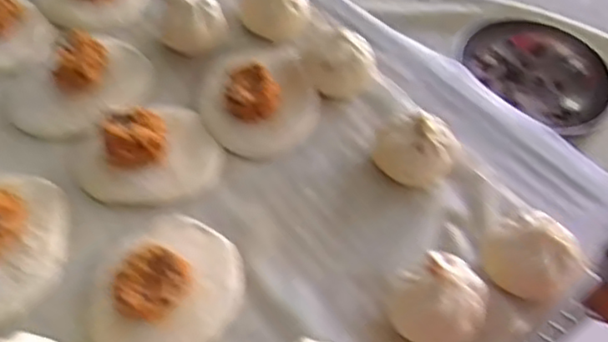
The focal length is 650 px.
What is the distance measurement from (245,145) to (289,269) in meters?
0.104

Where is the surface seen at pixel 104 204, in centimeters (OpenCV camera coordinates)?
(-13.5, 2.3, 44.0)

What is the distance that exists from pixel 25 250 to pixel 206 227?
113 mm

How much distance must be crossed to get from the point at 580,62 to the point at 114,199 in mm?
422

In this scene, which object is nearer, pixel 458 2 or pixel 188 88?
pixel 188 88

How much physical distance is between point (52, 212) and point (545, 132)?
0.377m

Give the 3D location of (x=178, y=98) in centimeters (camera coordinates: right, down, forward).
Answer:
(-9.7, -5.6, 49.6)

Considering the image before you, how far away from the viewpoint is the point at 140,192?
0.447 m

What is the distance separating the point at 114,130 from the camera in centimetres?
43.6

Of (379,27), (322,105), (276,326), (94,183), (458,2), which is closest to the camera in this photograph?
(276,326)

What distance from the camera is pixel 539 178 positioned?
1.615ft

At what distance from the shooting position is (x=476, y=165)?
1.577 ft

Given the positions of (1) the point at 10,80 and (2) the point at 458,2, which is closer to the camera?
(1) the point at 10,80

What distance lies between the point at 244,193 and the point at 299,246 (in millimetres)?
56

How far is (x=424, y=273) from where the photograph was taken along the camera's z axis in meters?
0.387

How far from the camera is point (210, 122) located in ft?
1.593

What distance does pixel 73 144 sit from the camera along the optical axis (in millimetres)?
465

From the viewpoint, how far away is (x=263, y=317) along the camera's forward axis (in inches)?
15.91

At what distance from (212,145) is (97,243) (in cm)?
10.7

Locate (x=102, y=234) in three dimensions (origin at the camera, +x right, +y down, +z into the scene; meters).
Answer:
(-0.131, 0.041, 0.424)

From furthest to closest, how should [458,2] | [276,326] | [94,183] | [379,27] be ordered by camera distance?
[458,2], [379,27], [94,183], [276,326]

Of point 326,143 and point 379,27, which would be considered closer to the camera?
point 326,143

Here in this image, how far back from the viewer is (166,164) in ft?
1.501
